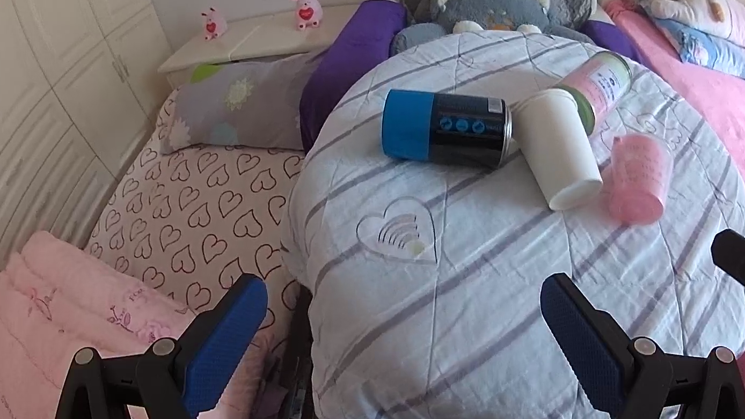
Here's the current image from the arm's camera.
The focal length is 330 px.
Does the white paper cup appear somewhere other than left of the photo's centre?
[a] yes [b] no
[a] yes
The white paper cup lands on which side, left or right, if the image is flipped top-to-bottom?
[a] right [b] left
[a] right
